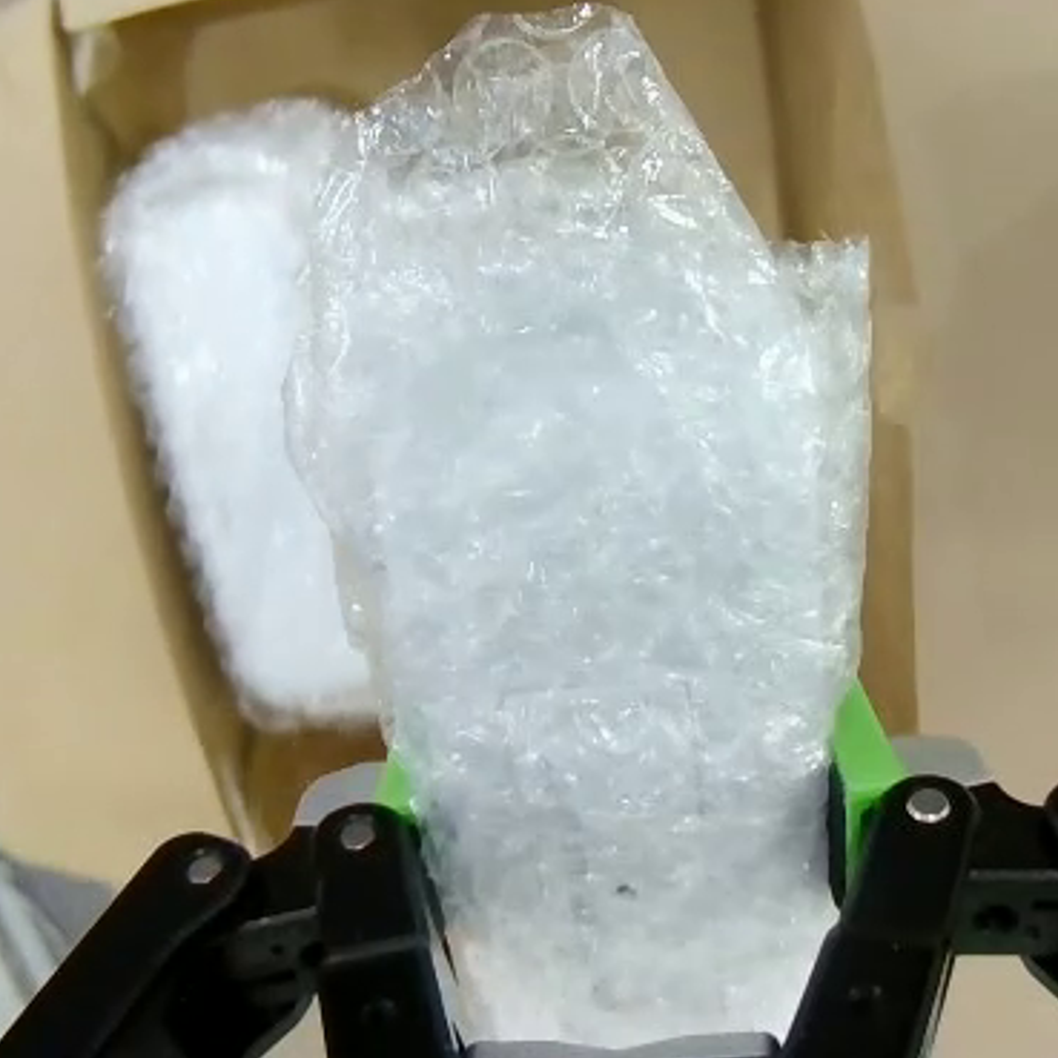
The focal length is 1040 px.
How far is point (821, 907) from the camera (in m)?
0.124
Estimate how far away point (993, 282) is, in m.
0.323
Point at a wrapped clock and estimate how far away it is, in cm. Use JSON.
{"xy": [589, 520], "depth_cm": 10.3}
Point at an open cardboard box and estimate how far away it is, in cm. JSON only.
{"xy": [832, 182], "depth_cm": 26.0}
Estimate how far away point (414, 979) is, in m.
0.082
